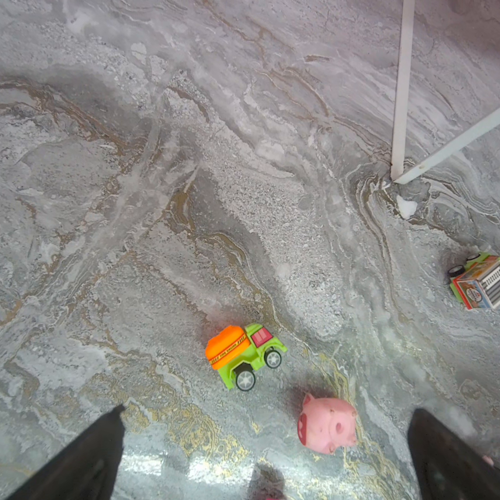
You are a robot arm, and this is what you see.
- Is the straight-line separation between the pig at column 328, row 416 and the gripper's fingertips more than 7 cm?
1) No
2) Yes
- 2
- If the robot picked up the pig, would it need to carry it left or right to reach the orange truck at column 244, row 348?
1) left
2) right
- 1
- In the direction the gripper is pointing, would moving 5 cm leave the fingertips short of the orange truck?
1) No
2) Yes
- 2
